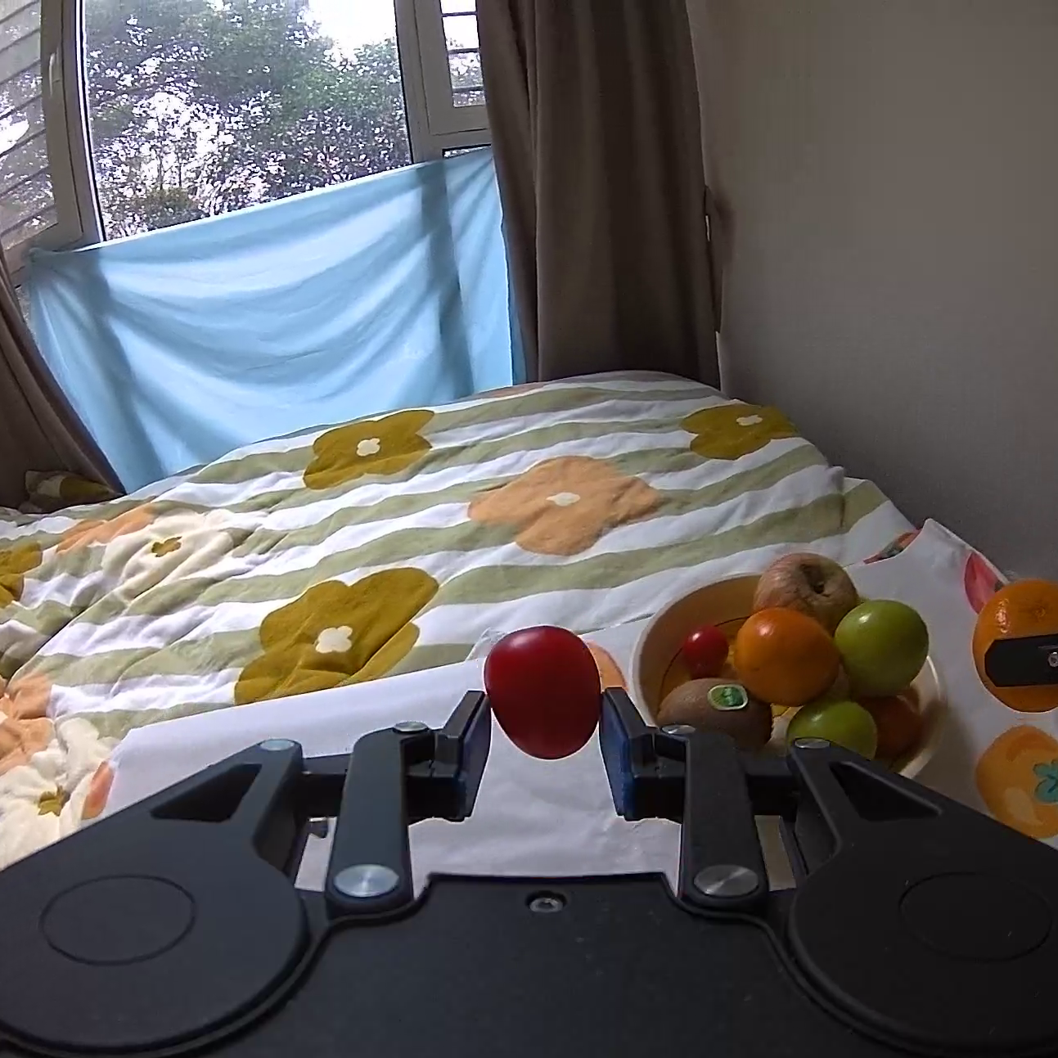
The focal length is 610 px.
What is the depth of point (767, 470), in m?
0.942
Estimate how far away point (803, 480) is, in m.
0.883
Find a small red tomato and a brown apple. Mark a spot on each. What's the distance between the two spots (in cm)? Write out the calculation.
Small red tomato: pixel (542, 692), depth ~ 14.2 cm
Brown apple: pixel (807, 583), depth ~ 35.8 cm
Offset in the image plane ~ 16.5 cm
Depth offset = 35.8 - 14.2 = 21.6 cm
Straight-line distance = sqrt(offset in the image plane**2 + depth offset**2) = sqrt(16.5**2 + 21.6**2) = 27.2 cm
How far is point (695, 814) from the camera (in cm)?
7.7
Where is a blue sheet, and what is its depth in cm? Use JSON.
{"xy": [271, 320], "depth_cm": 136.0}
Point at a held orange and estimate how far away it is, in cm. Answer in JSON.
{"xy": [1026, 609], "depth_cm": 18.6}
